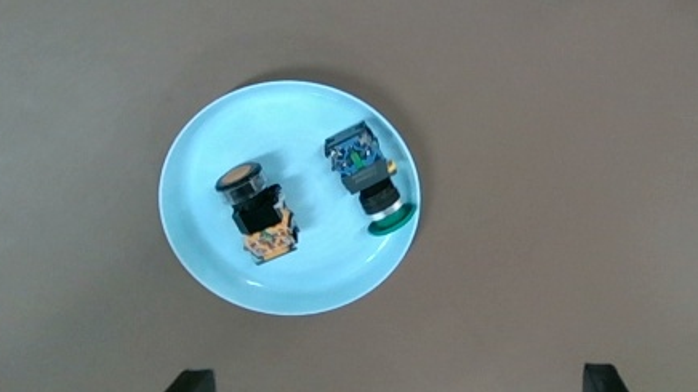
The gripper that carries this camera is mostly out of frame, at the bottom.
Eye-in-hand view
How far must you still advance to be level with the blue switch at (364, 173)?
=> 274mm
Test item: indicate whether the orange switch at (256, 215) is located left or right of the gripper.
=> Left
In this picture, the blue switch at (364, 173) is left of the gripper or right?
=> Left
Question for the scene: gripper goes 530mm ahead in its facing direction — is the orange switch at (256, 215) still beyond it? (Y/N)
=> N
